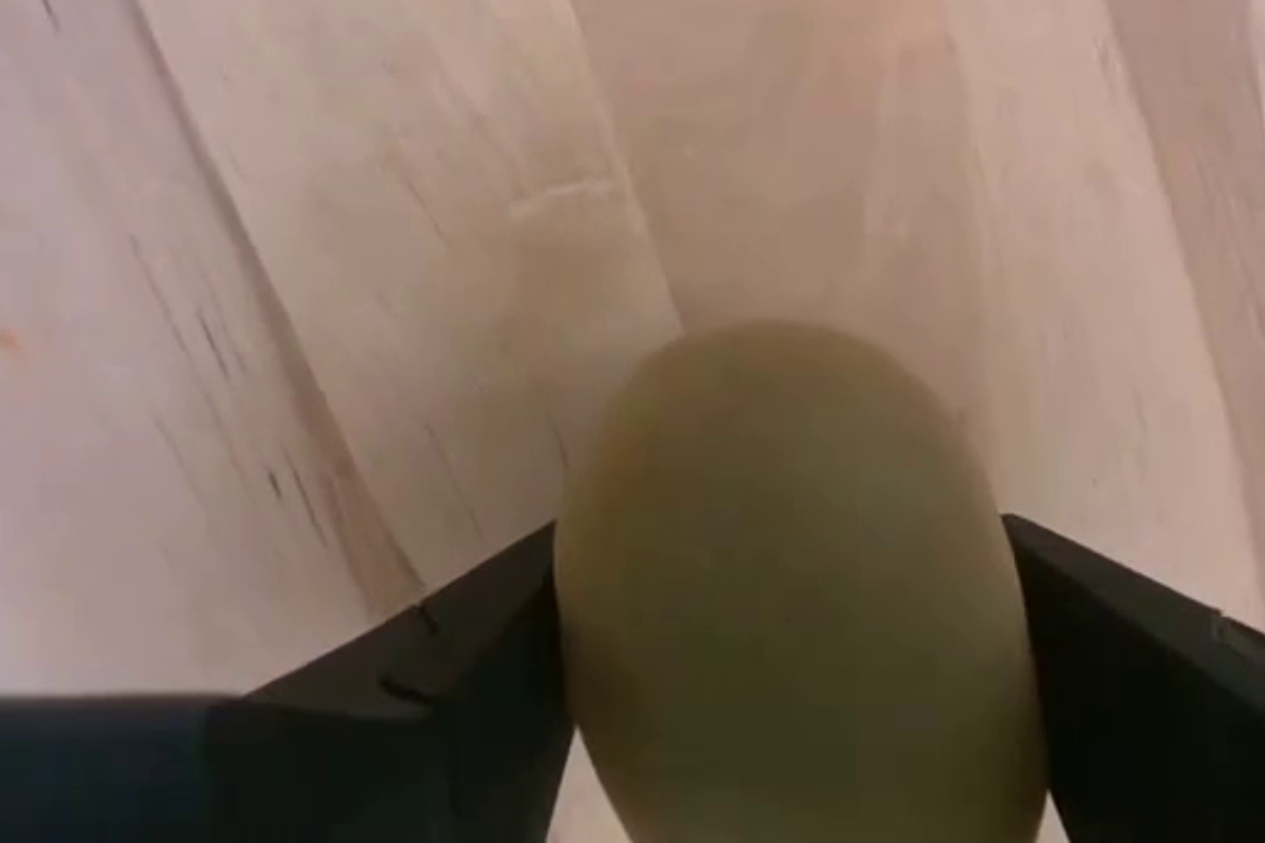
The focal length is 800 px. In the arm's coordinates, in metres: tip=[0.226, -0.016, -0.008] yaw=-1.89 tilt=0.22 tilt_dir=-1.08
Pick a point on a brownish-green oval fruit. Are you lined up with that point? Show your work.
Brownish-green oval fruit: pixel (789, 571)
Where the gripper would land: (808, 542)
Error right in the picture ≈ -0.011 m
Error up in the picture ≈ 0.010 m, after correcting for the viewing angle (in raw pixels, the point is below the landing spot)
Picture right, in the arm's axes = (cos(yaw), sin(yaw)) = (cos(-1.89), sin(-1.89)) = (-0.314, -0.949)
Picture up, in the arm's axes = (-sin(yaw), cos(yaw)) = (0.949, -0.314)
Move = error right · picture right + error up · picture up = -0.011 · (-0.314, -0.949) + 0.010 · (0.949, -0.314) = (0.013, 0.007) m
New position = tip + move = (0.226, -0.016) + (0.013, 0.007) = (0.239, -0.009) m
Length of the move = √(0.013² + 0.007²) = 0.015 m
Lined up (within 0.02 m)? 0.015 < 0.02, so yes
